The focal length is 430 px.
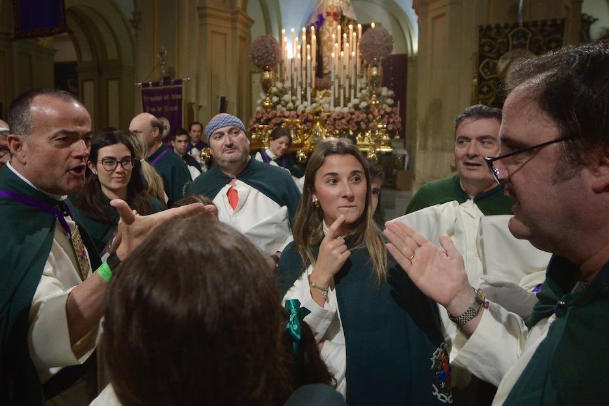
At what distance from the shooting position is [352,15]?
8.19 meters

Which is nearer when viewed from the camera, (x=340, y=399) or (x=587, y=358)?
(x=587, y=358)

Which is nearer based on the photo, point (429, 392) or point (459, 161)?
point (429, 392)

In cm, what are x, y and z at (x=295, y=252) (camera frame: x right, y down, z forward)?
(-5, 25, 227)

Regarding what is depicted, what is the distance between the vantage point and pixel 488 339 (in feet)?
4.88

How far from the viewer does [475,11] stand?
6327 mm

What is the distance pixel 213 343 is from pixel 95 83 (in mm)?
17096

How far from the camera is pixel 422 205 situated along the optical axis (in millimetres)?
3094

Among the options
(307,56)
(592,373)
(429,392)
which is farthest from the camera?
(307,56)

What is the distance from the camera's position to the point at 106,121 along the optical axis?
607 inches

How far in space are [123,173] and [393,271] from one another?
223 centimetres

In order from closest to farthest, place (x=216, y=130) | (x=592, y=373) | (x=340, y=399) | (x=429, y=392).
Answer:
(x=592, y=373)
(x=340, y=399)
(x=429, y=392)
(x=216, y=130)

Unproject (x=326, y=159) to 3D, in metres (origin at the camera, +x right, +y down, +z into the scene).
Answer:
(0.12, -0.24, 2.28)

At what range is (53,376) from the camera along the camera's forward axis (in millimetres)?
1825

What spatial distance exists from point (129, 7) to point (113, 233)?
48.2 feet

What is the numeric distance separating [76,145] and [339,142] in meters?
1.34

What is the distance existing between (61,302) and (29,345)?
7.9 inches

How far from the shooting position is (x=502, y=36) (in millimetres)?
5676

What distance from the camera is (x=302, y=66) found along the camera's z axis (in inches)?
290

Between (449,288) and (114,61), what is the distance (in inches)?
654

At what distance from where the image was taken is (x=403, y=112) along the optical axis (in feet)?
48.0

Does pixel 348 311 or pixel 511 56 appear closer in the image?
pixel 348 311

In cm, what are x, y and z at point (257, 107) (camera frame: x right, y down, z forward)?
(-84, -174, 757)
